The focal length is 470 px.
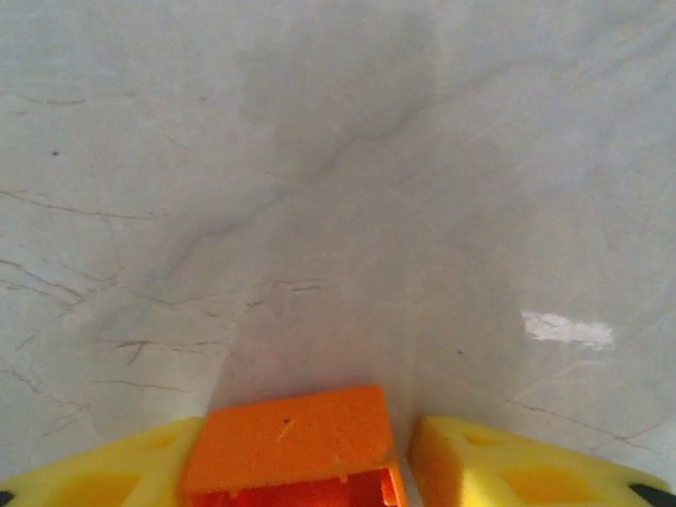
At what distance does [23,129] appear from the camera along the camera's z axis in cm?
6.9

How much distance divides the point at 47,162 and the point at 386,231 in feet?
0.18

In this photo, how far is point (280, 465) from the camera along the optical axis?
69mm

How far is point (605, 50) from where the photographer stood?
0.07 m

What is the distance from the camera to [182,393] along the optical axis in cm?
8.4

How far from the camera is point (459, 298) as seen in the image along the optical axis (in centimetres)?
7.9

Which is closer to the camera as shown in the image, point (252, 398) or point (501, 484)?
point (501, 484)

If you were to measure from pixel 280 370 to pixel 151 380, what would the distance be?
2.4 cm

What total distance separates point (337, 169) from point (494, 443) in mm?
51

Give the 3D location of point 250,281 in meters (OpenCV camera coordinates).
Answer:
(-0.015, 0.005, 0.078)

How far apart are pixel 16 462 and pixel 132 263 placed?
0.05 meters

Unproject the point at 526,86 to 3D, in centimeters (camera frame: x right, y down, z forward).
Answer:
(2.7, -2.4, 6.9)

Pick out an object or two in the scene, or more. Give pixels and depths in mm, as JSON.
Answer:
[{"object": "orange lego", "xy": [290, 438], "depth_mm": 74}]

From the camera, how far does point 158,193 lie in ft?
0.24

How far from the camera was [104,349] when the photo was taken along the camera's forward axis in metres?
0.08

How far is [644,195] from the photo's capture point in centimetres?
7.4
